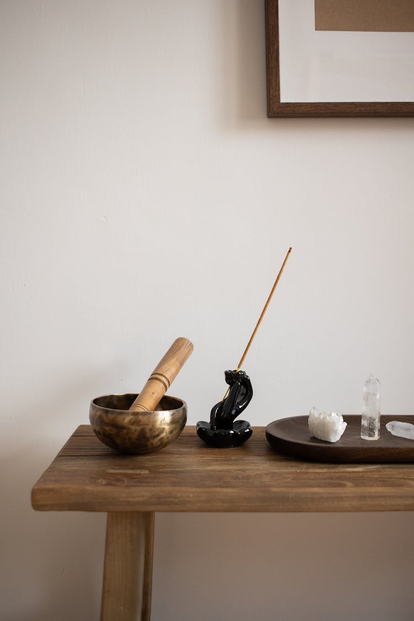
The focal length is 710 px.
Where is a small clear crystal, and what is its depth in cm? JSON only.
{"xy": [370, 409], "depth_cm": 87.6}
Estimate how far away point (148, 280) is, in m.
1.038
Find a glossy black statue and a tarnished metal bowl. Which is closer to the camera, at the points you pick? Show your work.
Glossy black statue: at (228, 414), depth ≈ 89.1 cm
Tarnished metal bowl: at (136, 423), depth ≈ 80.1 cm
Depths: 80.1 < 89.1
Answer: tarnished metal bowl
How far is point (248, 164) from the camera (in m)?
1.040
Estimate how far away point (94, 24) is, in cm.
102.7
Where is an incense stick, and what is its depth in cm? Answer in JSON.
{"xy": [262, 314], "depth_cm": 92.0}
